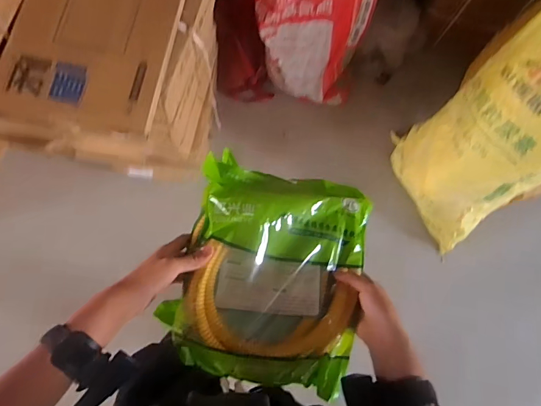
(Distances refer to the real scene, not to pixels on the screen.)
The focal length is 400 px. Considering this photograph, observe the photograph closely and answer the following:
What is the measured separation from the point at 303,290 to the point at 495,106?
991 mm

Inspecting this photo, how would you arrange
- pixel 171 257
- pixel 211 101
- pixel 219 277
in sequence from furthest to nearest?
1. pixel 211 101
2. pixel 219 277
3. pixel 171 257

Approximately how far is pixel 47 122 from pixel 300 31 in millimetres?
879

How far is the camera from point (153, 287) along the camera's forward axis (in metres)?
0.454

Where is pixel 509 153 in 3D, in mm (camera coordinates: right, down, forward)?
(740, -154, 1206)

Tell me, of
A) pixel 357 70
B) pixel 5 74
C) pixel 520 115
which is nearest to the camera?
pixel 5 74

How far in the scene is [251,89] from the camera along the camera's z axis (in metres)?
1.687

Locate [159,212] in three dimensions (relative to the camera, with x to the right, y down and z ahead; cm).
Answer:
(-40.0, 3.6, 147.7)

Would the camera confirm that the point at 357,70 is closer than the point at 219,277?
No

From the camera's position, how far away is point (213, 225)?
50.1 cm

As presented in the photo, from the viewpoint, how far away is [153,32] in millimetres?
872

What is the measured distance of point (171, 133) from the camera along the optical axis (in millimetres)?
1067

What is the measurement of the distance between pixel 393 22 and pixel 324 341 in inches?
58.58

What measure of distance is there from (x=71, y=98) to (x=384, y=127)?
1.303m

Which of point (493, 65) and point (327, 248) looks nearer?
point (327, 248)

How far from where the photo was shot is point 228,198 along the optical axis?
1.660ft

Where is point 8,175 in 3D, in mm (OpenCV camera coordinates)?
(-900, -94, 1425)

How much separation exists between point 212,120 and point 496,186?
99.6cm

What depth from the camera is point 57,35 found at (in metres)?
0.848

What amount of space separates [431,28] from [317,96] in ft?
2.089

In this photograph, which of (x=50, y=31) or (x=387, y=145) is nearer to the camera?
(x=50, y=31)

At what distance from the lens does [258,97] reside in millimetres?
1705

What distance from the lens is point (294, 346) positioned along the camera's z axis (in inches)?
19.35
